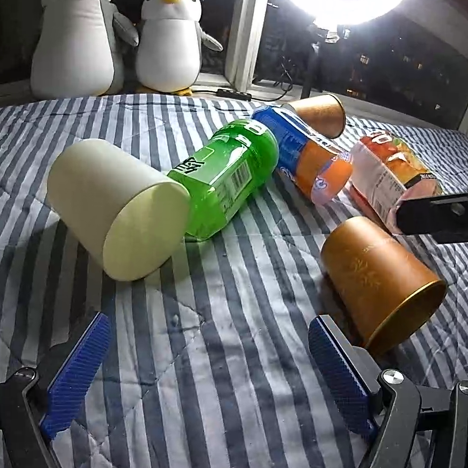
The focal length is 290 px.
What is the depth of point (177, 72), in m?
0.461
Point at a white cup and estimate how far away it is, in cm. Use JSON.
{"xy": [118, 207], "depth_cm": 15.2}
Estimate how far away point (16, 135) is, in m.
0.327
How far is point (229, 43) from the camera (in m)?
0.525
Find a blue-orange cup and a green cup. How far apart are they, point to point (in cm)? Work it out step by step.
Blue-orange cup: pixel (308, 155), depth: about 26.4 cm
Green cup: pixel (228, 179), depth: about 20.9 cm
Offset across the image: about 9.0 cm
Depth offset = 26.4 - 20.9 = 5.5 cm
Total distance = sqrt(offset across the image^2 + depth offset^2) = sqrt(9.0^2 + 5.5^2) = 10.5 cm
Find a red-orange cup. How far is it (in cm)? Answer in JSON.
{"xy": [378, 277], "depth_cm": 15.6}
